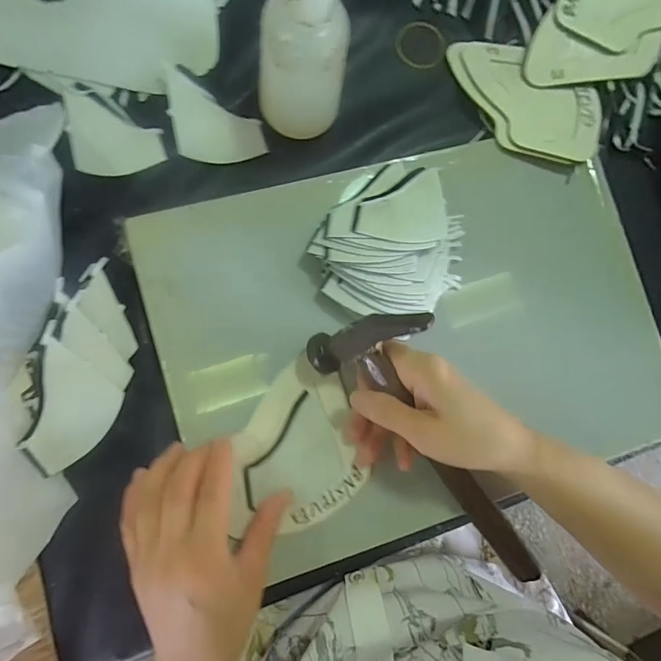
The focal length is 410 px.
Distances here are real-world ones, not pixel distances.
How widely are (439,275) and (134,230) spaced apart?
23.4 cm

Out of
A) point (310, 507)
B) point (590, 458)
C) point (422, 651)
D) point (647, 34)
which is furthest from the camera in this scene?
point (647, 34)

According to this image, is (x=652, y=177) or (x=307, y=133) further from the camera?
(x=652, y=177)

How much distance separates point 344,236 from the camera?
30.0 centimetres

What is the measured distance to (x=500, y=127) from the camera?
35.8 cm

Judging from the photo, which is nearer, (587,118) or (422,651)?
(422,651)

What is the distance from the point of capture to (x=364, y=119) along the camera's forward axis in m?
0.36

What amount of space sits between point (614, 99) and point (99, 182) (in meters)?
0.47

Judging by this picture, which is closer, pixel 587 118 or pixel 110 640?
pixel 110 640

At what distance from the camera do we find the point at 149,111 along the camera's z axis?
33.8cm

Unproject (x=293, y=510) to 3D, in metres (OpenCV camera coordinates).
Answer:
(-0.027, 0.132, 0.302)

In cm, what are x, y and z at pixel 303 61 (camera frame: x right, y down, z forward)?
(-1.8, -17.6, 27.0)

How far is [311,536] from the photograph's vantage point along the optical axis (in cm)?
30.2

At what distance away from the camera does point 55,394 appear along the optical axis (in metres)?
0.29

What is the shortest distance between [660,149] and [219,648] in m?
0.56

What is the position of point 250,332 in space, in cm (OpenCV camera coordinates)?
(-6.4, 0.2, 33.3)

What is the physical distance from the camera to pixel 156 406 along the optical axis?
0.32 meters

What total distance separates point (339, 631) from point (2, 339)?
0.30m

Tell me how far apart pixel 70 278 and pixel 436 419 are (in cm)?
27.8

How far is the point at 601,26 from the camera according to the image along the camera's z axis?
0.36m

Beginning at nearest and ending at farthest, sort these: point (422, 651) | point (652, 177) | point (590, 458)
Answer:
point (422, 651)
point (590, 458)
point (652, 177)

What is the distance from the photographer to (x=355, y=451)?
1.018 feet

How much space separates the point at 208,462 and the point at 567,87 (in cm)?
43.4
